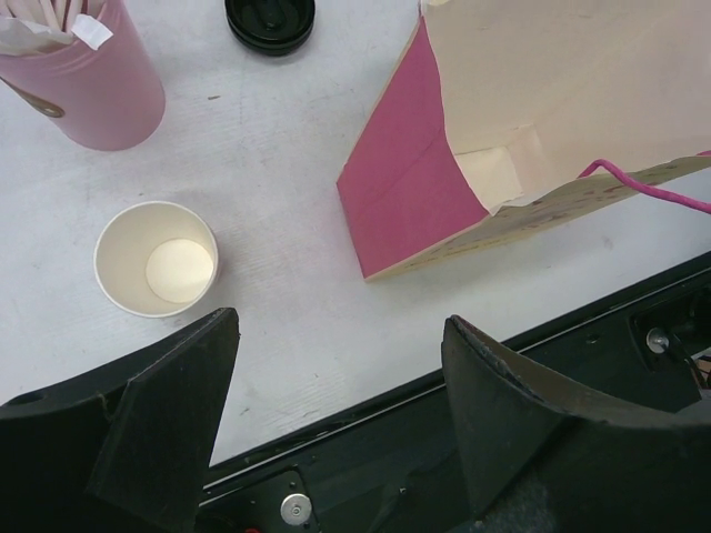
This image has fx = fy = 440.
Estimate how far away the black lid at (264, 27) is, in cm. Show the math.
True size ≈ 8.1 cm
Edge pixels: (230, 27), (312, 27)
Size in pixels = 312 - 230 = 82 px
Distance = focal length · true size / size in pixels = 440 · 8.1 / 82 = 43.5 cm
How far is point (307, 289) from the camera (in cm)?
44.2
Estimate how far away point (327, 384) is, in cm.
43.6
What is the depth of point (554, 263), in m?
0.498
